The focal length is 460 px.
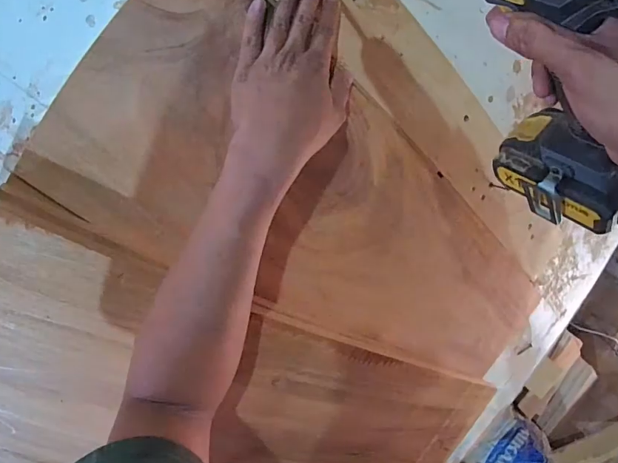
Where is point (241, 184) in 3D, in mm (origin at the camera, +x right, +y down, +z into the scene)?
(-51, -35, 336)

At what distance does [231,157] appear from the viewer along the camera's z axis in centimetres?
34.4

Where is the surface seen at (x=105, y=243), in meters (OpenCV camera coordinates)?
(-0.173, 0.009, 0.358)

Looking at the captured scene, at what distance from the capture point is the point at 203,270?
0.340m

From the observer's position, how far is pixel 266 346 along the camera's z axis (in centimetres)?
44.5

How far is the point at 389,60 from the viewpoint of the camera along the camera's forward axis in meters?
0.440

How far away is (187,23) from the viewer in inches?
13.60

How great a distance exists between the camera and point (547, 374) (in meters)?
1.709

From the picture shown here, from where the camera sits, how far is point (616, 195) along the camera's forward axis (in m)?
0.243

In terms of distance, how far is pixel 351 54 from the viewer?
42.2 cm

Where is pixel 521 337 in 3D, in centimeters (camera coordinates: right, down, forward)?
(38.4, 19.2, 74.7)

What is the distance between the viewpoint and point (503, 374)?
2.535 feet
